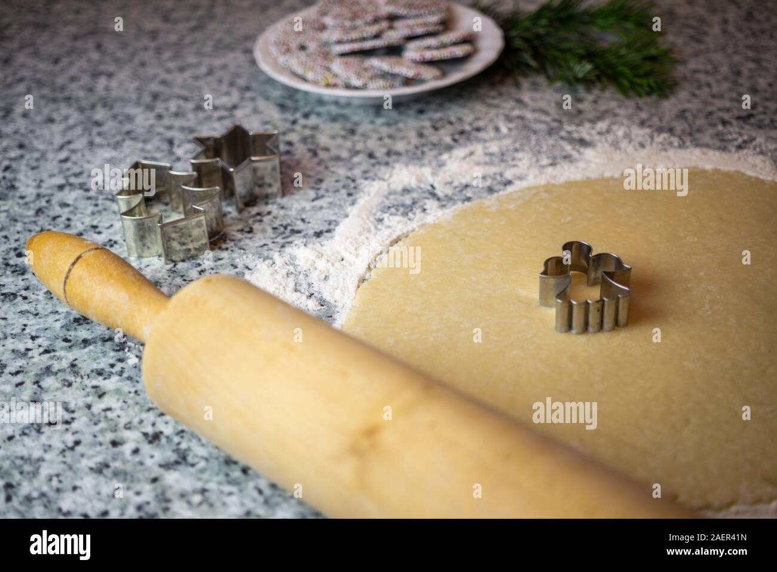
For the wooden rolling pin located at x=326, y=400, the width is 2.8 in.
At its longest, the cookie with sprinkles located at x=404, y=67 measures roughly 2.0 in.
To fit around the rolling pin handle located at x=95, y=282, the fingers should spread 1.3 in.
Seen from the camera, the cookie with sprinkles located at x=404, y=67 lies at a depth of 30.7 in.
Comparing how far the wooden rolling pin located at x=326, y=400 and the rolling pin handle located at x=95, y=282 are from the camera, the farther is the rolling pin handle.
